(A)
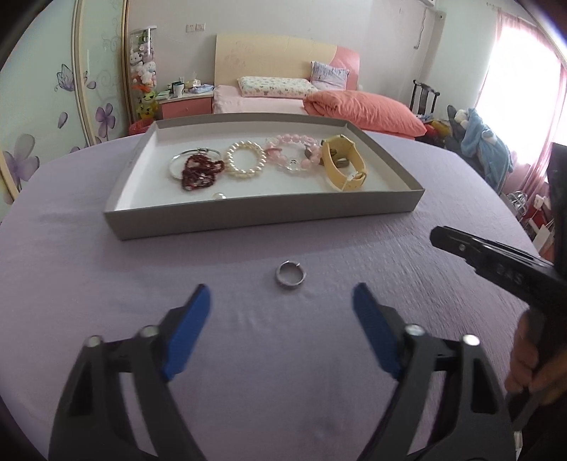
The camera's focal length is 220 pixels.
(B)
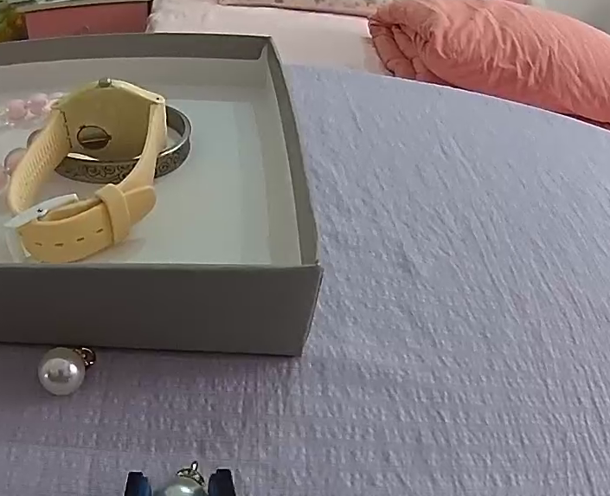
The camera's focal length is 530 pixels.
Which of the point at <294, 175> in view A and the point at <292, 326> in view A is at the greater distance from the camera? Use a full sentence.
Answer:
Of the point at <294, 175> in view A and the point at <292, 326> in view A, the more remote from the camera is the point at <294, 175> in view A.
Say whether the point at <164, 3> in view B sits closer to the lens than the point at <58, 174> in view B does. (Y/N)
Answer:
N.
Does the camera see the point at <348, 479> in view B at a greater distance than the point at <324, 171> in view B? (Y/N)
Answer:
N.
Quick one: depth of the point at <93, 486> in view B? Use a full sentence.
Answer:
The z-distance from the camera to the point at <93, 486> in view B is 114 millimetres.
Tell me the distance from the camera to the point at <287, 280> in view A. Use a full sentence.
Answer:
Seen from the camera, the point at <287, 280> in view A lies at a depth of 157 millimetres.
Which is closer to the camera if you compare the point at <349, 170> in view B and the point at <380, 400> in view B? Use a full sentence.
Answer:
Depth-wise, of the point at <349, 170> in view B and the point at <380, 400> in view B, the nearer is the point at <380, 400> in view B.
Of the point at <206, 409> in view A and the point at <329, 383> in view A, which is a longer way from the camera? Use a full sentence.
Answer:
Of the point at <206, 409> in view A and the point at <329, 383> in view A, the one with the larger depth is the point at <329, 383> in view A.
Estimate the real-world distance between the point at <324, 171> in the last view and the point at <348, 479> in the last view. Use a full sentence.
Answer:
Taking depth into account, the point at <324, 171> in the last view and the point at <348, 479> in the last view are 149 millimetres apart.
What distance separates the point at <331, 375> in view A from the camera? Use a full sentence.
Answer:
The point at <331, 375> in view A has a depth from the camera of 114 millimetres.
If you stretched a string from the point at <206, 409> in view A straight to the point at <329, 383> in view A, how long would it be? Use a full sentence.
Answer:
The distance from the point at <206, 409> in view A to the point at <329, 383> in view A is 77 millimetres.
